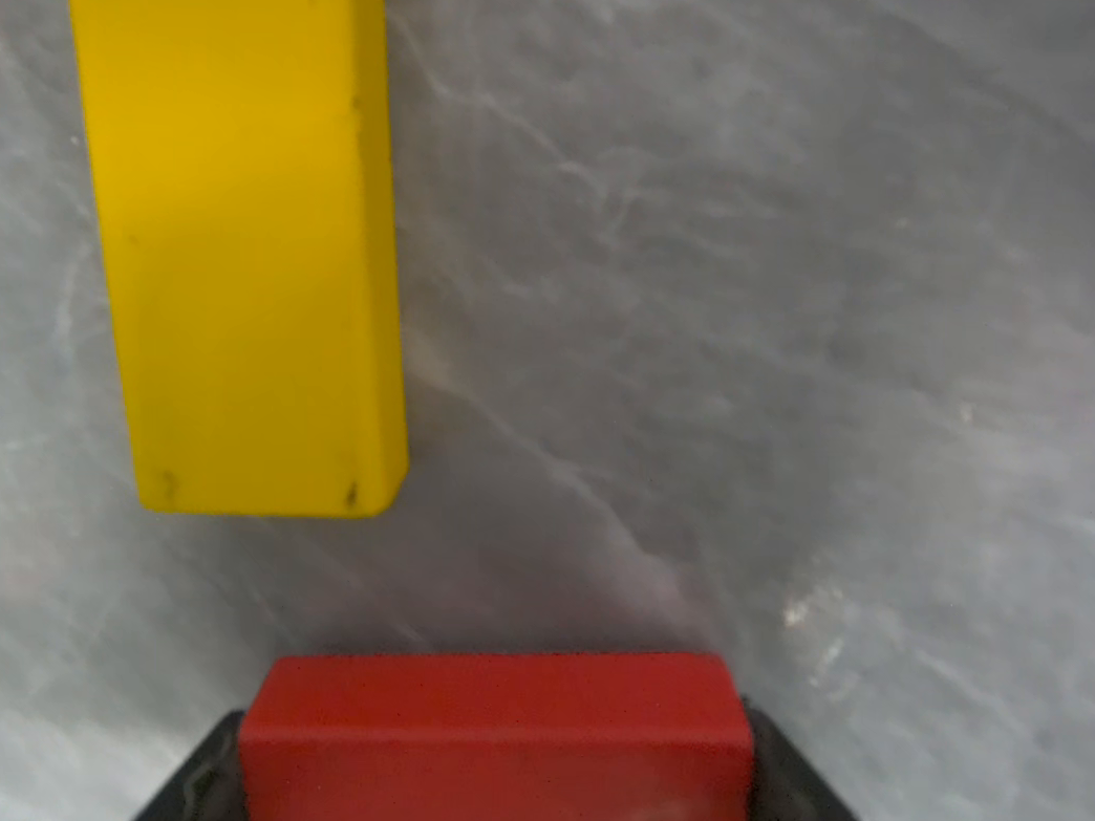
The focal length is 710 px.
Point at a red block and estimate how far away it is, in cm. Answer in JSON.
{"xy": [466, 794], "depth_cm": 8.2}
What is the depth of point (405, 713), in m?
0.084
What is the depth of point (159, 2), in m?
0.071
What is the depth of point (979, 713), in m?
0.094
